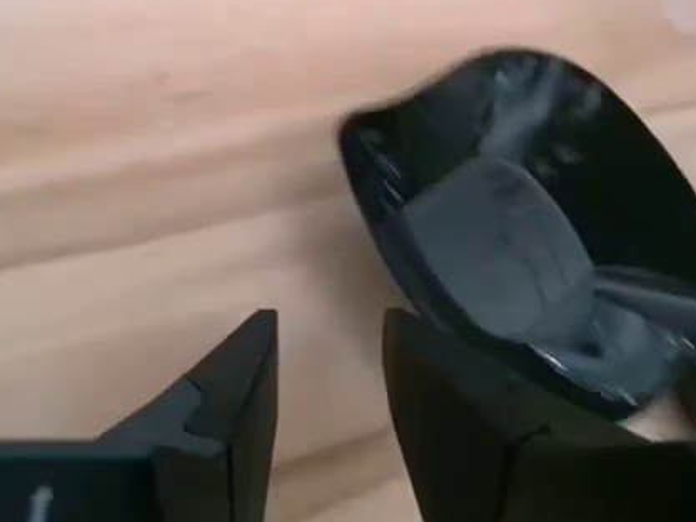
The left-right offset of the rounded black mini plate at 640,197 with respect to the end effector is 3.0 inches to the right.
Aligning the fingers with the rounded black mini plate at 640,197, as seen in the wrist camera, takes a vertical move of 0.9 inches up.
